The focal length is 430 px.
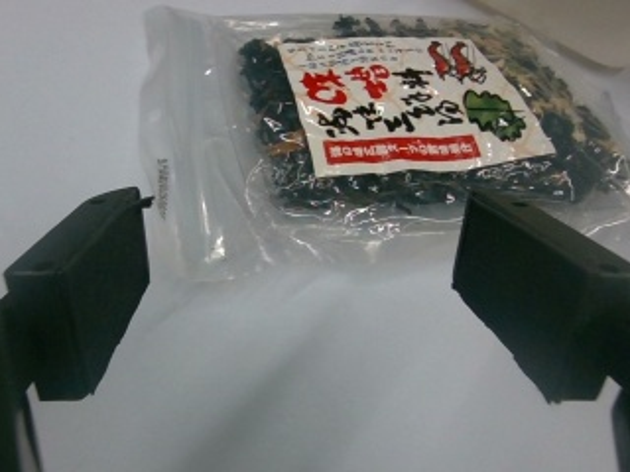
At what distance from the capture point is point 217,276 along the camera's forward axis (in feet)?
0.561

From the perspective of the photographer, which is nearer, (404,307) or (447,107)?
(404,307)

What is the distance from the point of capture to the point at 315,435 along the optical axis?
15.0 cm

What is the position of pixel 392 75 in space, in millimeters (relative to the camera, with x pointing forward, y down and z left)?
(232, -86, -41)

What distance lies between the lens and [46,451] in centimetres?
12.9

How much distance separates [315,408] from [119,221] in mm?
104

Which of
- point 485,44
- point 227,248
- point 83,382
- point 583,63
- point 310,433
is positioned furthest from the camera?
point 583,63

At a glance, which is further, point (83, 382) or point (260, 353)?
point (260, 353)

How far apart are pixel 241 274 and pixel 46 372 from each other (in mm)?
106

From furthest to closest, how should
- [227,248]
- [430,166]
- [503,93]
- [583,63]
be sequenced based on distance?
[583,63] → [503,93] → [430,166] → [227,248]

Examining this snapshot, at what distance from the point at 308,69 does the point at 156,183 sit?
10.3 cm

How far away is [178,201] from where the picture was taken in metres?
0.183

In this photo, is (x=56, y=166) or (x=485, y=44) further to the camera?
(x=485, y=44)

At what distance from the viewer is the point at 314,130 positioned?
20.3cm

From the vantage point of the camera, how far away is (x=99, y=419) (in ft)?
0.452

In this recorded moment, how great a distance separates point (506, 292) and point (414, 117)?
145 mm

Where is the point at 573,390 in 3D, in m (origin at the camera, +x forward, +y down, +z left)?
(0.081, 0.028, -0.046)

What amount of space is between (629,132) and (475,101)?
118 mm

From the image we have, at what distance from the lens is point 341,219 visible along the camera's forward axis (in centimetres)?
18.6

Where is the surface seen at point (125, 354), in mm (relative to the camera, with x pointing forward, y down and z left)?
(151, 44, 70)

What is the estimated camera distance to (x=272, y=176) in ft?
0.623

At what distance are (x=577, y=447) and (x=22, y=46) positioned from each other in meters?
0.333

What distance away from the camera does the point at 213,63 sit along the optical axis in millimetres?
233
